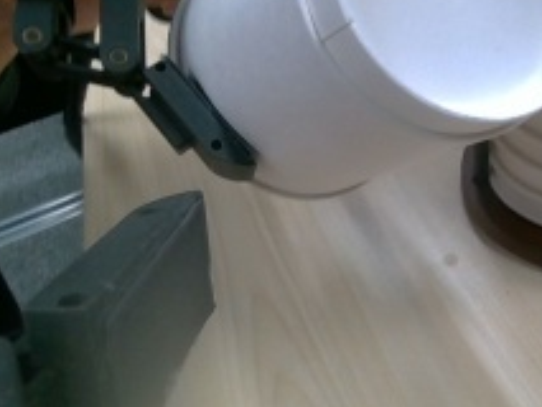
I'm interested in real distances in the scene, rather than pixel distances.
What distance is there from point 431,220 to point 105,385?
19.5cm

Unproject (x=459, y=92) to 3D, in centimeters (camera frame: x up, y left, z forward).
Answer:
(2.0, -3.4, 9.5)

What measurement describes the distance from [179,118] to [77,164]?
149.5 cm

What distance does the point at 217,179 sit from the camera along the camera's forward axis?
29.7 cm

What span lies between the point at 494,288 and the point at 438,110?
138mm

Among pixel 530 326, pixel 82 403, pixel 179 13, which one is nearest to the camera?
pixel 82 403

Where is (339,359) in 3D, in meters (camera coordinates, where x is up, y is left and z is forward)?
(-0.058, -0.026, 0.205)

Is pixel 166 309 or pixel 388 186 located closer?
pixel 166 309

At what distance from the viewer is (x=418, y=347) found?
0.652ft

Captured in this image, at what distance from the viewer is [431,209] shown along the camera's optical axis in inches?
9.63

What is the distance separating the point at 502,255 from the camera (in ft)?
0.711

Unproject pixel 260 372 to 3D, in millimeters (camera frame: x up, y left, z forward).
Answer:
(-62, 3, 210)

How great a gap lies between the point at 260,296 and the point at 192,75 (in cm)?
10.7

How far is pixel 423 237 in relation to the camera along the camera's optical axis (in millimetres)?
235

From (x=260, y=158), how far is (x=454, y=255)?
0.110 metres

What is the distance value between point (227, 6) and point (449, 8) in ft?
0.179

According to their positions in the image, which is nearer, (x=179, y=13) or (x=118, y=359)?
(x=118, y=359)

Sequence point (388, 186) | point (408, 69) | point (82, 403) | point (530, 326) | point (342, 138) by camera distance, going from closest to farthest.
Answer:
point (82, 403) → point (408, 69) → point (342, 138) → point (530, 326) → point (388, 186)

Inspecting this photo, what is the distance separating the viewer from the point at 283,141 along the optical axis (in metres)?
0.138

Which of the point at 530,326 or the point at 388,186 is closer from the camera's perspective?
the point at 530,326

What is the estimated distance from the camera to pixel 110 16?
160 mm

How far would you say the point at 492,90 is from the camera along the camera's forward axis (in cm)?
9.6

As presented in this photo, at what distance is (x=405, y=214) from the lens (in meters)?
0.247
